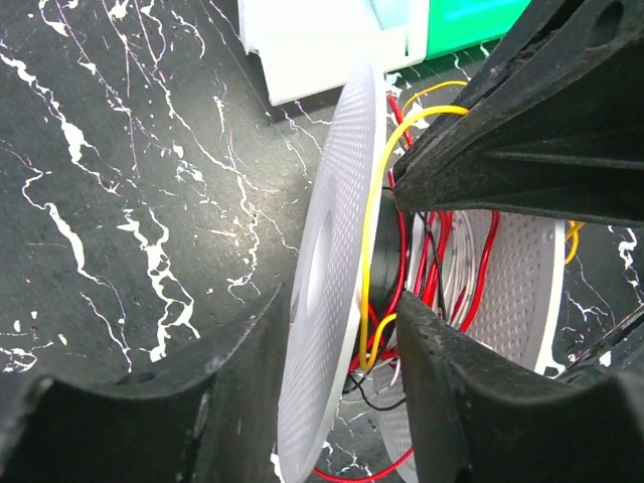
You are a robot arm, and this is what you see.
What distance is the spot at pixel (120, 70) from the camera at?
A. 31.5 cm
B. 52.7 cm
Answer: A
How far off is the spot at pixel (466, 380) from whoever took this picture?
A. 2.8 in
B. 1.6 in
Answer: A
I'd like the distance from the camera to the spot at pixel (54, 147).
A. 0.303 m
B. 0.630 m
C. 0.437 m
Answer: A
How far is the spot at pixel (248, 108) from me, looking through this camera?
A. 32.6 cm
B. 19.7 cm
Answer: A
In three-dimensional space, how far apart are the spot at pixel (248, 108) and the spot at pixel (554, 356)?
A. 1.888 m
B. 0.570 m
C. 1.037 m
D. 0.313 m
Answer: D
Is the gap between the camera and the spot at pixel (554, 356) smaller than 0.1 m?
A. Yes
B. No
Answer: B
